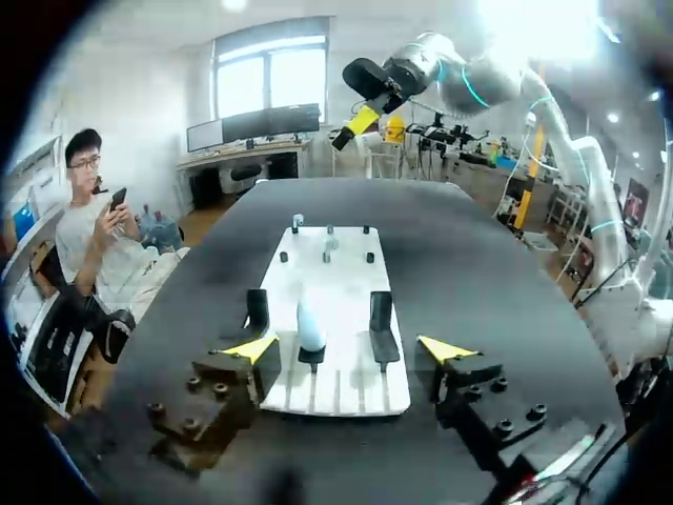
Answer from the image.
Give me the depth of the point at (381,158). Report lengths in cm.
~223.0 cm
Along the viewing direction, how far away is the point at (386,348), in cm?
~16.7 cm
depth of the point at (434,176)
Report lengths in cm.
~189.5 cm
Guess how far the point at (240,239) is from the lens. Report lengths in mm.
~365 mm
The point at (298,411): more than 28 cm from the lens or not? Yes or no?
No
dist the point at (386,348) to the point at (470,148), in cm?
~272.6 cm
